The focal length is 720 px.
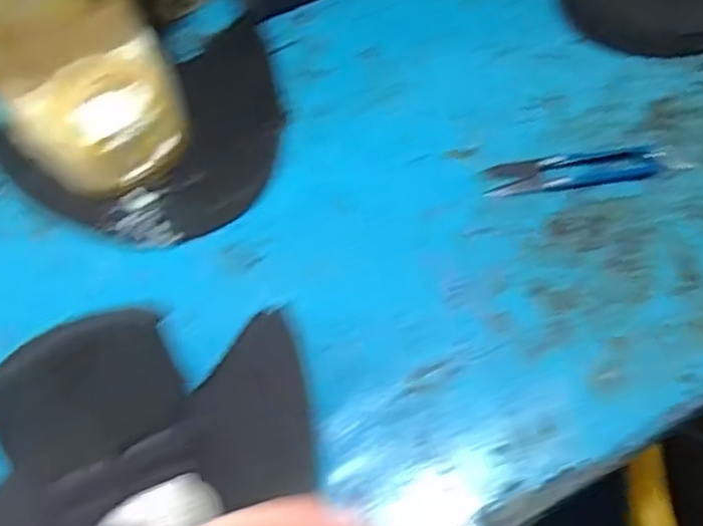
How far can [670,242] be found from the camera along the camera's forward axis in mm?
416

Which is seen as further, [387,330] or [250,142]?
[250,142]

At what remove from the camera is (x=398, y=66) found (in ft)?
1.665

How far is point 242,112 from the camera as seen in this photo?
0.487 metres

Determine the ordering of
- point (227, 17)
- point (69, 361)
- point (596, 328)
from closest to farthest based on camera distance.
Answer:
point (69, 361) < point (596, 328) < point (227, 17)

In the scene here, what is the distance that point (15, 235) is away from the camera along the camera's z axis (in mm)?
458

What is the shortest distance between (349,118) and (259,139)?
0.203 ft

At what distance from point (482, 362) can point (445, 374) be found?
21 millimetres

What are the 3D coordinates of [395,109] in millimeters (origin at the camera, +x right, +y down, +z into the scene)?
(29, -103, 488)

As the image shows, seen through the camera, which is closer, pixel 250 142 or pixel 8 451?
pixel 8 451

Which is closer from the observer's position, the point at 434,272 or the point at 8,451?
the point at 8,451

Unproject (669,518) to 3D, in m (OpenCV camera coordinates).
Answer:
(0.203, 0.163, 0.461)

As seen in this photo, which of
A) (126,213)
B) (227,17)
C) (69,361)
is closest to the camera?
(69,361)

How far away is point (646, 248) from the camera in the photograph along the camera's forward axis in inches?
16.36

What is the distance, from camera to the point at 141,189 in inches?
18.00

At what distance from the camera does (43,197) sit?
46.8 centimetres

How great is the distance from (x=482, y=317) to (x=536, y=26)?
23.4cm

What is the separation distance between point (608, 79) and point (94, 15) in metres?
0.338

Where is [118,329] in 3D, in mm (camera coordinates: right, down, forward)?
(-112, 32, 345)

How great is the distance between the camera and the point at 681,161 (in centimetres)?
44.1

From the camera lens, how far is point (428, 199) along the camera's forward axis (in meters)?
0.447

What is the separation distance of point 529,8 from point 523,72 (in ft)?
0.201

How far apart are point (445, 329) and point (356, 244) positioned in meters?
0.075
